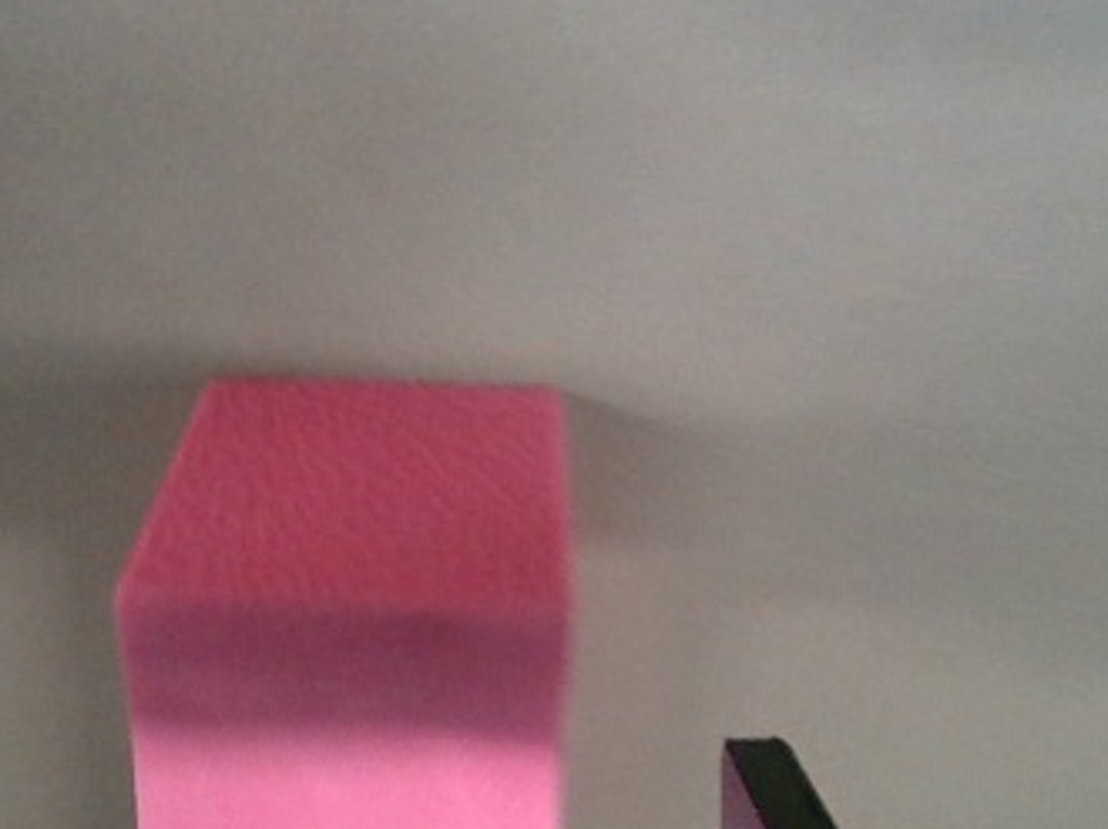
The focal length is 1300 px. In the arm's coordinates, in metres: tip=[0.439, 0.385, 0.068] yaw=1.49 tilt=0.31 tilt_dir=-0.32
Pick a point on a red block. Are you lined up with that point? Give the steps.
Red block: at (347, 555)
Spot straight below the gripper: (346, 759)
Gap right in the image ≈ -0.001 m
Gap up in the image ≈ 0.023 m
Image right, in the arm's axes = (cos(yaw), sin(yaw)) = (cos(1.49), sin(1.49)) = (0.081, 0.997)
Image up, in the arm's axes = (-sin(yaw), cos(yaw)) = (-0.997, 0.081)
Move = gap right · image right + gap up · image up = -0.001 · (0.081, 0.997) + 0.023 · (-0.997, 0.081) = (-0.023, 0.001) m
New position = tip + move = (0.439, 0.385) + (-0.023, 0.001) = (0.416, 0.386) m
Length of the move = √((-0.023)² + 0.001²) = 0.023 m
Lined up (within 0.02 m)? 0.023 ≥ 0.02, so no
